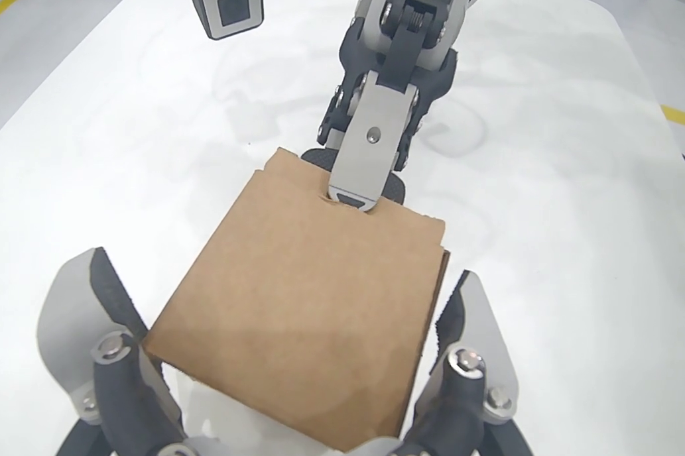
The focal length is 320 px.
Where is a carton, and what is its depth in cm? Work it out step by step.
Position in the image: (316, 246)
Endpoints: (206, 244), (421, 351)
Span in the image = sqrt((421 - 206)**2 + (351 - 244)**2) = 240 px
True span ~ 8.2 cm
Depth = focal length * true span / span in the image = 320 * 8.2 / 240 = 10.9 cm
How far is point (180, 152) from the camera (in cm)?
23.1
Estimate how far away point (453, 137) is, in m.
0.258
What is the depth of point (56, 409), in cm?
15.4
